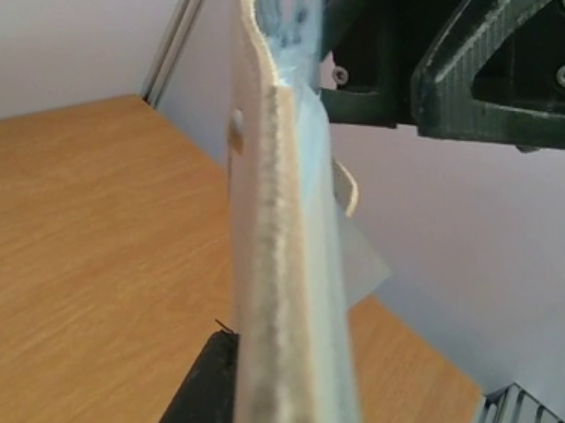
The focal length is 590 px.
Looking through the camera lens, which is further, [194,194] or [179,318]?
[194,194]

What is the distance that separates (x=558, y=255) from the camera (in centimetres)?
77.3

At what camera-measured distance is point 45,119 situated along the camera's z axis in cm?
80.8

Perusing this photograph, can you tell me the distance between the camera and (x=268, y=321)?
0.228ft

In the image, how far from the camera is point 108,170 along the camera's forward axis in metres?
0.794

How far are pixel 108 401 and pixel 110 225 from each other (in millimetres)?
234

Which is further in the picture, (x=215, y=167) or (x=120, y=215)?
(x=215, y=167)

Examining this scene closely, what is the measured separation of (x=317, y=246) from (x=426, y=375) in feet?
2.487

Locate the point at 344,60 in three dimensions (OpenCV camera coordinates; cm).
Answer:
(2.1, -5.2, 19.8)

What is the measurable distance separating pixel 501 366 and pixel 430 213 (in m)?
0.237

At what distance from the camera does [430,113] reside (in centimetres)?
12.6

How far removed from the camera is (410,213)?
848 mm

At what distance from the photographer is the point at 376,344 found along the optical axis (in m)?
0.790

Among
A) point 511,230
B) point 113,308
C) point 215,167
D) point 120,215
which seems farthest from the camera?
point 215,167

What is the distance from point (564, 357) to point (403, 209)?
283 millimetres

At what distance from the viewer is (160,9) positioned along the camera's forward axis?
34.65 inches

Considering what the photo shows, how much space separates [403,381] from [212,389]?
2.385ft

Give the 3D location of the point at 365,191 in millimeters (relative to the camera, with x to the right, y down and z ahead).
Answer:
(121, -31, 870)

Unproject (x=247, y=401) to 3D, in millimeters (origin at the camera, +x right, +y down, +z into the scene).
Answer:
(-4, 20, 66)

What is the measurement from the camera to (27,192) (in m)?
0.690

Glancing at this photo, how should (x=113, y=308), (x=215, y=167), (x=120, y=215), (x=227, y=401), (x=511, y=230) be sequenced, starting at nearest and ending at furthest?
(x=227, y=401)
(x=113, y=308)
(x=120, y=215)
(x=511, y=230)
(x=215, y=167)

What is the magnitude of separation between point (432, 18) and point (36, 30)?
25.81 inches

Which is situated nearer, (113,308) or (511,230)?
(113,308)
